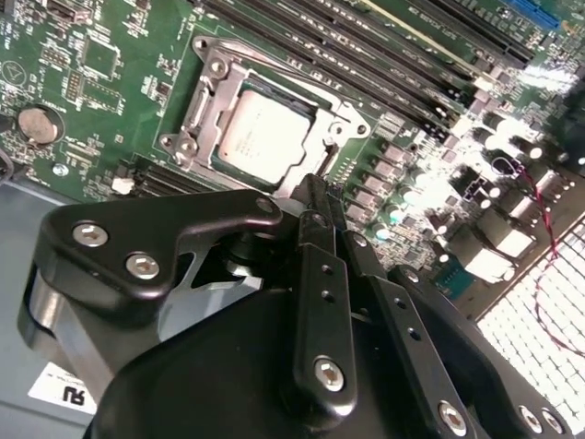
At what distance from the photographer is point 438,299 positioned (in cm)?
11.2

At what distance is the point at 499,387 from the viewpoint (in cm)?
8.4

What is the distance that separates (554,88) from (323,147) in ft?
0.410

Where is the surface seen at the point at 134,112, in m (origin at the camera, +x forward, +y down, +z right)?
(0.199, -0.059, -0.087)

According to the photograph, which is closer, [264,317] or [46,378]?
[264,317]

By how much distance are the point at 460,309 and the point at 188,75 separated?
0.711 feet

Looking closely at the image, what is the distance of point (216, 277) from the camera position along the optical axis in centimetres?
10.6

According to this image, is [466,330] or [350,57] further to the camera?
[350,57]

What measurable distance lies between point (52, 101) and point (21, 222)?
6.8 cm

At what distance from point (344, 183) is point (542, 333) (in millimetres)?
128

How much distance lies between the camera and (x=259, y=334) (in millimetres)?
75

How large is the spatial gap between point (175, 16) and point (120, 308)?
161 millimetres

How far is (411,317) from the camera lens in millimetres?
90

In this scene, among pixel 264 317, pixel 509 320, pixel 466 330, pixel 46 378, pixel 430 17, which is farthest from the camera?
pixel 509 320

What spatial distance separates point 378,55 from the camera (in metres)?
0.182

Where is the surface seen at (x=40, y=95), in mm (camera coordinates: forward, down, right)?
(195, -67, -137)

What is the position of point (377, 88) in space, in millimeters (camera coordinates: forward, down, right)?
(189, -69, 44)

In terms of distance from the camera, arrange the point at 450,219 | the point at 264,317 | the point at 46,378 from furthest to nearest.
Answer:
the point at 450,219 > the point at 46,378 > the point at 264,317

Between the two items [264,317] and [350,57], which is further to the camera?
[350,57]

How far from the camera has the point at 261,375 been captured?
6.6 centimetres

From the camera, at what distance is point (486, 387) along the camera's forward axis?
87mm

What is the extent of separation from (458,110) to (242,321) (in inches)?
6.42

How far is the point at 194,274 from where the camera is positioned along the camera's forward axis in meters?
0.099
